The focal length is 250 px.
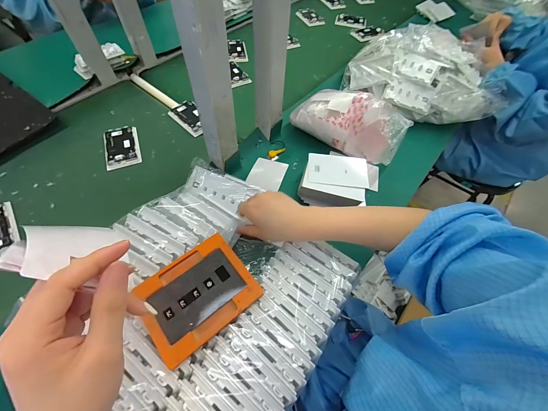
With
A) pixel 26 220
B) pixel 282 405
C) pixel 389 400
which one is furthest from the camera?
pixel 26 220

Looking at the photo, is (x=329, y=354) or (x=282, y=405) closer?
(x=282, y=405)

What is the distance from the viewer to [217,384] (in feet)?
0.906

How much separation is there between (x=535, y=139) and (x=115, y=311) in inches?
30.73

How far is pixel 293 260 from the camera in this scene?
1.156 ft

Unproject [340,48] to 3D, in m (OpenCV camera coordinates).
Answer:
(0.183, -0.434, 0.685)

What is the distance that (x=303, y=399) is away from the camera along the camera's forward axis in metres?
0.387

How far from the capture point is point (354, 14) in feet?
2.430

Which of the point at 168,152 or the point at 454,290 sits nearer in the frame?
the point at 454,290

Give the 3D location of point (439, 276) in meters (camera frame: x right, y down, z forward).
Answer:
(0.174, 0.074, 0.262)

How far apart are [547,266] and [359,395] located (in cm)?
20.1

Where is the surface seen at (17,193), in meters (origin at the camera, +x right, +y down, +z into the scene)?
(-0.458, -0.022, 0.444)

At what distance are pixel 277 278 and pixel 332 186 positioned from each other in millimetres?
188

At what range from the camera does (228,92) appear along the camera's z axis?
1.134ft

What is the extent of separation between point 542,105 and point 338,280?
1.779 feet

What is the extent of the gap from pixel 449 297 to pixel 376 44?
1.665 ft

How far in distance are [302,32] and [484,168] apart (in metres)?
0.639

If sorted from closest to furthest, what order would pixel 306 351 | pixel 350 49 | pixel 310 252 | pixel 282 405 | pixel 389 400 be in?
pixel 389 400, pixel 282 405, pixel 306 351, pixel 310 252, pixel 350 49

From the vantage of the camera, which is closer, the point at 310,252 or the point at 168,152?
the point at 310,252

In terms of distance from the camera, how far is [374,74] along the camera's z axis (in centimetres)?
53.0

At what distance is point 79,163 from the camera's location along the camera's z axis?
0.483 m

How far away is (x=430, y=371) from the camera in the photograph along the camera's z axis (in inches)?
8.78

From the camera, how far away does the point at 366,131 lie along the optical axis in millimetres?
480
